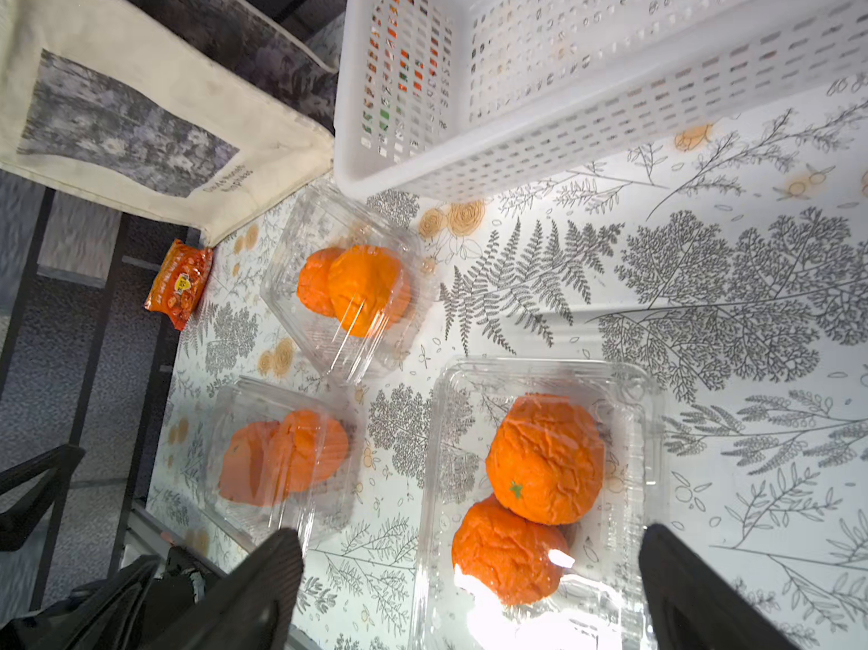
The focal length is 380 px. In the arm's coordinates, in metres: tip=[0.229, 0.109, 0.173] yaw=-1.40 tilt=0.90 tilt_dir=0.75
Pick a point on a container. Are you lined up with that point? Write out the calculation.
Container: pixel (583, 627)
Where the gripper would land if it went straight down: (628, 484)
Offset right in the picture: about -0.033 m
Offset up in the picture: about -0.079 m
Picture right, in the arm's axes = (cos(yaw), sin(yaw)) = (cos(-1.40), sin(-1.40)) = (0.170, -0.985)
Picture up, in the arm's axes = (-sin(yaw), cos(yaw)) = (0.985, 0.170)
Move = offset right * picture right + offset up * picture up = -0.033 * (0.170, -0.985) + (-0.079) * (0.985, 0.170) = (-0.083, 0.019) m
Target = tip + move = (0.229, 0.109) + (-0.083, 0.019) = (0.146, 0.128) m
Distance to move = sqrt((-0.083)^2 + 0.019^2) = 0.085 m
Lined up (within 0.02 m)? 0.085 >= 0.02, so no
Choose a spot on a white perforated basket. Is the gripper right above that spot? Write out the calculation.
White perforated basket: pixel (496, 85)
Where the gripper would land if it went straight down: (628, 484)
Offset right in the picture: about -0.080 m
Offset up in the picture: about 0.309 m
Picture right, in the arm's axes = (cos(yaw), sin(yaw)) = (cos(-1.40), sin(-1.40)) = (0.170, -0.985)
Picture up, in the arm's axes = (-sin(yaw), cos(yaw)) = (0.985, 0.170)
Move = offset right * picture right + offset up * picture up = -0.080 * (0.170, -0.985) + 0.309 * (0.985, 0.170) = (0.291, 0.131) m
Target = tip + move = (0.229, 0.109) + (0.291, 0.131) = (0.520, 0.240) m
Distance to move = sqrt(0.291^2 + 0.131^2) = 0.319 m
Lined up (within 0.02 m)? 0.319 >= 0.02, so no
